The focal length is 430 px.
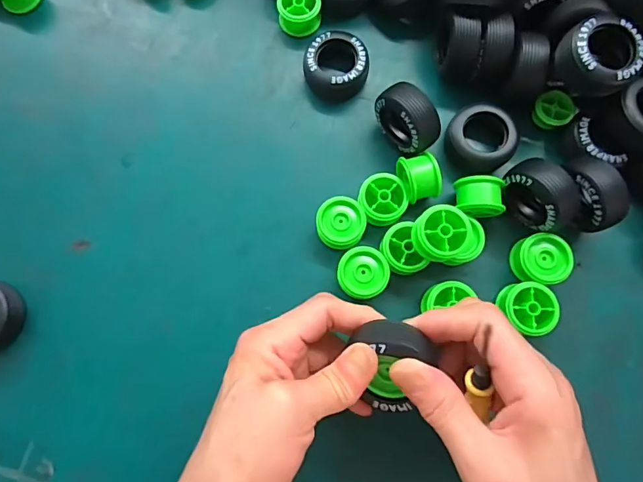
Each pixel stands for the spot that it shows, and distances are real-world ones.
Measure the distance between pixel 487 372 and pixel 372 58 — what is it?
0.808 feet

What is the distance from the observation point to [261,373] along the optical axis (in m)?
0.218

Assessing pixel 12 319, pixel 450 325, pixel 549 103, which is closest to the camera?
pixel 450 325

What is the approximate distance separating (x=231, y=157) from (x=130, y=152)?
79mm

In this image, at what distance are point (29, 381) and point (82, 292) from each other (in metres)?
0.067

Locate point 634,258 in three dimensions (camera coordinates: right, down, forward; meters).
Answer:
(0.223, 0.011, 0.316)

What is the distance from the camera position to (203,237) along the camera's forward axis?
0.318 metres

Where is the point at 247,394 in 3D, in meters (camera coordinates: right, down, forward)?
(-0.035, 0.072, 0.208)

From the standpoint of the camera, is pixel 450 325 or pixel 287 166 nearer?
pixel 450 325

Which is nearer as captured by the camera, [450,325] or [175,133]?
[450,325]

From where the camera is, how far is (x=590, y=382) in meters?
0.301

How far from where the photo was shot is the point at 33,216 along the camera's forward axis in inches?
12.62

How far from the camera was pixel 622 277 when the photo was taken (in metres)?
0.313

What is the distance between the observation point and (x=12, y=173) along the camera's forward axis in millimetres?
325

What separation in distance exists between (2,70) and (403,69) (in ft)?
1.067

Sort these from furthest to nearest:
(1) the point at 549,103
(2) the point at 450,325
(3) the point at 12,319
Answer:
1. (1) the point at 549,103
2. (3) the point at 12,319
3. (2) the point at 450,325

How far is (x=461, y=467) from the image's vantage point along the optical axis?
20.7cm

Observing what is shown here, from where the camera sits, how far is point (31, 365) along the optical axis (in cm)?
30.3

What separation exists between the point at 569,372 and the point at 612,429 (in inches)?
1.70

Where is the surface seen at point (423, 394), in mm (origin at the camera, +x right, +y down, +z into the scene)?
(50, 75, 219)

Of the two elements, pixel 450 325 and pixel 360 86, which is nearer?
pixel 450 325

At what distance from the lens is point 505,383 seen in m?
0.212

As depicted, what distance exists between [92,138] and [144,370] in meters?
0.179
